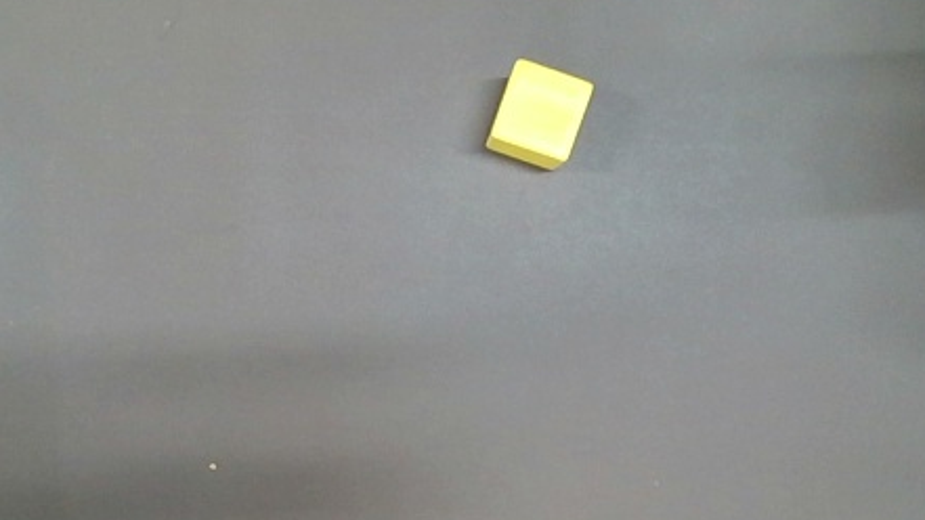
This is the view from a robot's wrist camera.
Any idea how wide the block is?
5.3 centimetres.
